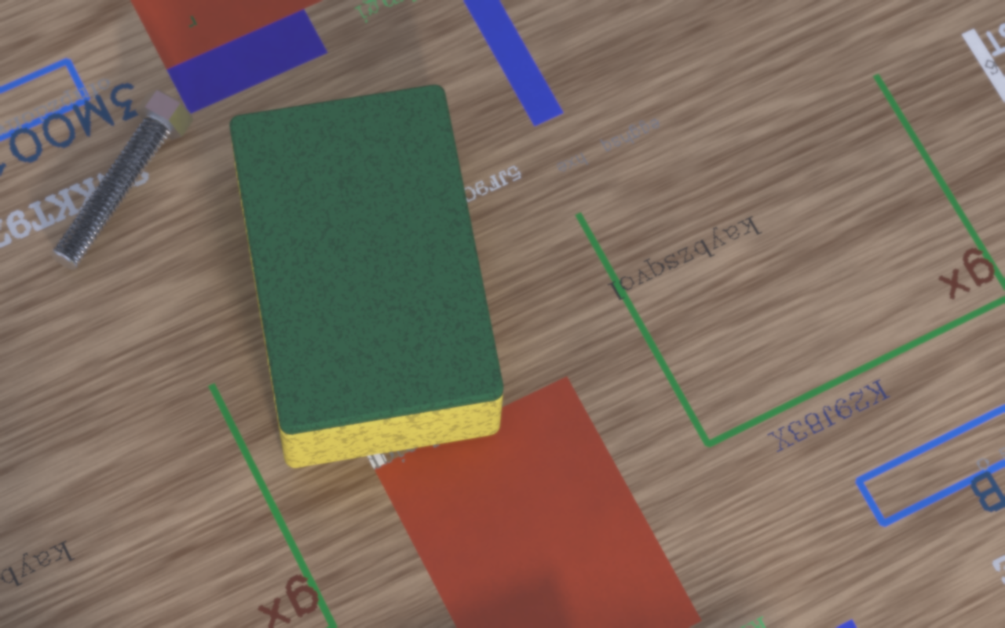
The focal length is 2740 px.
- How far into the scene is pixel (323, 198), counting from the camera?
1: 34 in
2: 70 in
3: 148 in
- 1: 34 in
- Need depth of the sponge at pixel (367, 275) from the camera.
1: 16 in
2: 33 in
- 2: 33 in
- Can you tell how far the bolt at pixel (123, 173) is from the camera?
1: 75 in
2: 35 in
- 2: 35 in
